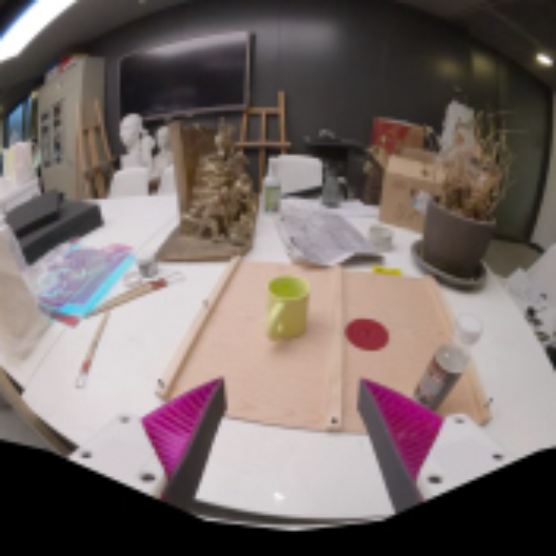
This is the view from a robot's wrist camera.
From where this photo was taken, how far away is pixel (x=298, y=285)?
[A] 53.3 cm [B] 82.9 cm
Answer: [A]
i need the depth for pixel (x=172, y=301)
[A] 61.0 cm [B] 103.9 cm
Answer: [A]
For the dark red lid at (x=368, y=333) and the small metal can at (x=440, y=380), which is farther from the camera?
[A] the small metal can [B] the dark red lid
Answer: [B]
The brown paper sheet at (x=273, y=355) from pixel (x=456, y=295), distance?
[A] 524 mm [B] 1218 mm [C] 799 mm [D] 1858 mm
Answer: [A]
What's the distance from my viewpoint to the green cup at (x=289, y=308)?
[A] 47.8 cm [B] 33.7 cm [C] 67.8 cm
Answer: [A]
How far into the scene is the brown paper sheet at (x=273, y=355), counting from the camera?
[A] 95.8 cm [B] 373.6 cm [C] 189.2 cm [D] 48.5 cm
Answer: [D]
